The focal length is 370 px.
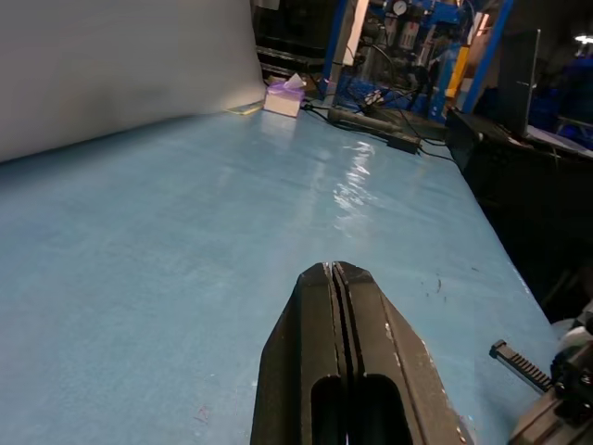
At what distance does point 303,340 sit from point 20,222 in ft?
1.253

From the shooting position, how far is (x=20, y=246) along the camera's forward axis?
1.042ft

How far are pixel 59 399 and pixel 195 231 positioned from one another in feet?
0.685

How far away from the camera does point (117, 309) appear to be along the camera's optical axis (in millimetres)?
283

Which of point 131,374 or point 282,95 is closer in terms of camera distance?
point 131,374

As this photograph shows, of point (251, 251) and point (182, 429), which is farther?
point (251, 251)

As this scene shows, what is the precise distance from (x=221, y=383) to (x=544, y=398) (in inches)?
7.87

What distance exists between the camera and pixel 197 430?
0.215 m

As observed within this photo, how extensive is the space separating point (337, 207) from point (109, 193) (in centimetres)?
29.7

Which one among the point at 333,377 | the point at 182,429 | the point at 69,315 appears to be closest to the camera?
the point at 333,377

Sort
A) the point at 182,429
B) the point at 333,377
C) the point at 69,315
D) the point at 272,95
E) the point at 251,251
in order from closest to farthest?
the point at 333,377 < the point at 182,429 < the point at 69,315 < the point at 251,251 < the point at 272,95

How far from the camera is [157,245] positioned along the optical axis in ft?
1.187

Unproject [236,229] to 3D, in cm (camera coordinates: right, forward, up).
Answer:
(-6.8, 41.9, -0.4)

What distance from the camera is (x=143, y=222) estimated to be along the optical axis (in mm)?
390

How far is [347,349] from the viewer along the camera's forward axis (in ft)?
0.229

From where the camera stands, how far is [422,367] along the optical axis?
0.066 metres

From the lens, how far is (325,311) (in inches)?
2.94

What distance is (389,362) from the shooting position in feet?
0.212

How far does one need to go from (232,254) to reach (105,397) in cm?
18.1

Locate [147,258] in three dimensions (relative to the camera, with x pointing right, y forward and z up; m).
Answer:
(-0.139, 0.342, -0.030)

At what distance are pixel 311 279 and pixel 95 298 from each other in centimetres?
26.2

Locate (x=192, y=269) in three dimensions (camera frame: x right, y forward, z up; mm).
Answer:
(-98, 343, -41)

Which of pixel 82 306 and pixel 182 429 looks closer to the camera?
pixel 182 429
